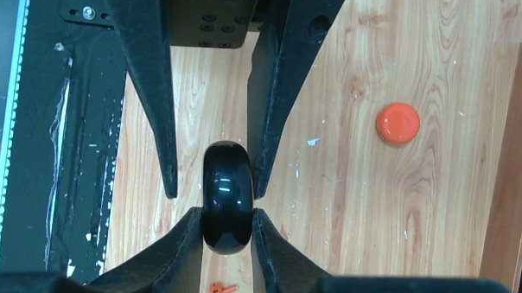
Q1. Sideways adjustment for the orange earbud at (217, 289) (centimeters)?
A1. Left by 2.3 cm

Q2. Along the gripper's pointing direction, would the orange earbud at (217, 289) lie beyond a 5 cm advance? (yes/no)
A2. Yes

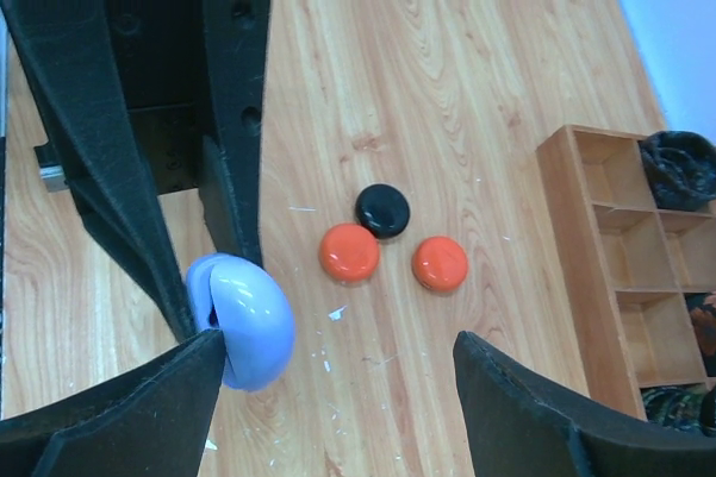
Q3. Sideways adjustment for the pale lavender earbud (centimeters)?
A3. Left by 3.2 cm

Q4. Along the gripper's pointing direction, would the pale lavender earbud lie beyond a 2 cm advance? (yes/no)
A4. No

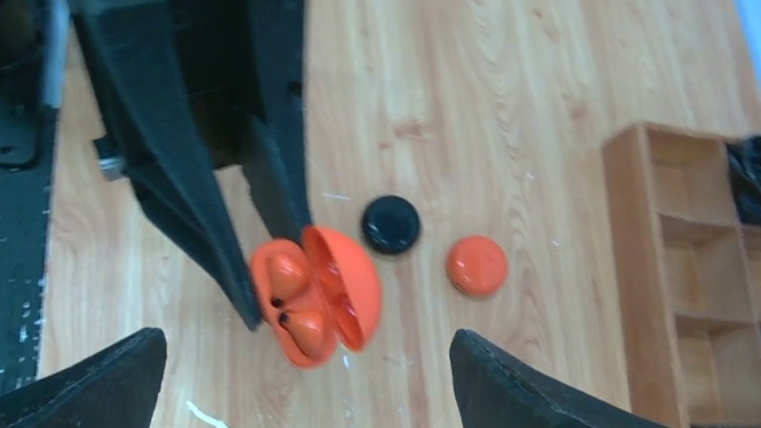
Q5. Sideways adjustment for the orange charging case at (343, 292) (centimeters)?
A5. Right by 1.1 cm

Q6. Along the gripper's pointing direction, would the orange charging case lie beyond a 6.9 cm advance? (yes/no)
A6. No

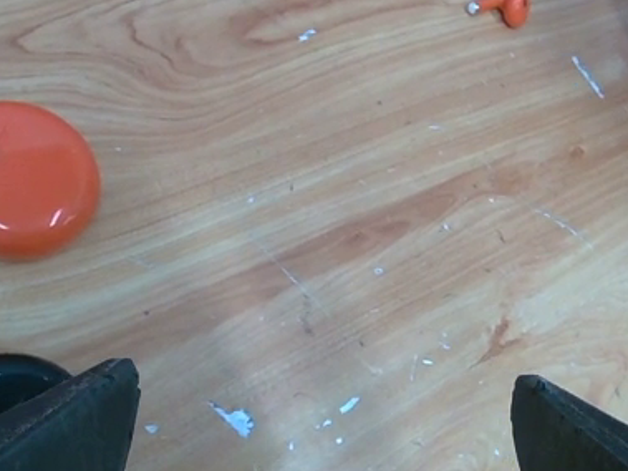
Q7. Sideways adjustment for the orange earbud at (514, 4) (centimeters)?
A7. Right by 8.7 cm

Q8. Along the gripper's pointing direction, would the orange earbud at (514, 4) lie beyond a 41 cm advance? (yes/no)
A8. No

